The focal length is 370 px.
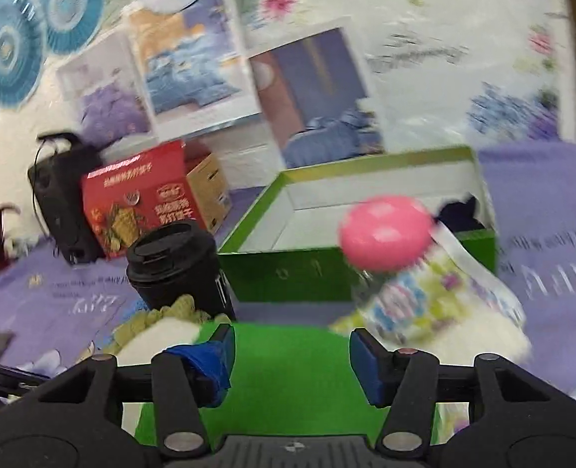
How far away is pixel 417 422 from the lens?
6.1 centimetres

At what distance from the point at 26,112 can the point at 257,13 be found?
59.2 cm

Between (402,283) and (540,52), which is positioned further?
(540,52)

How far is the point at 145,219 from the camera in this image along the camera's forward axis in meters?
0.580

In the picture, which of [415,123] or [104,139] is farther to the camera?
[104,139]

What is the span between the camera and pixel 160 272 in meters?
0.287

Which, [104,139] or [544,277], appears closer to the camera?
[544,277]

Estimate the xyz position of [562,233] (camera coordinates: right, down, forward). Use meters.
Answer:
(0.300, -0.003, 0.326)

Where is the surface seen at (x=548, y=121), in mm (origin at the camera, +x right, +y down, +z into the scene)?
(408, -180, 461)

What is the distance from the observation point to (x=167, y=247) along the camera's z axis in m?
0.294

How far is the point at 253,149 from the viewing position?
628 mm

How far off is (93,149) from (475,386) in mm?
758

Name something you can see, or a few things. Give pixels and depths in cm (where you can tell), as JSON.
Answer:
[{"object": "floral pouch", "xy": [424, 297], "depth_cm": 21.1}, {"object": "green box", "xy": [345, 266]}]

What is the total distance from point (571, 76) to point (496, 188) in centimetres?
25.3

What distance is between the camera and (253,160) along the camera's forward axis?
637 millimetres

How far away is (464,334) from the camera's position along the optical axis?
0.204 m

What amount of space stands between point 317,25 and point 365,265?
38.4cm

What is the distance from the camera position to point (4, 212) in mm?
780
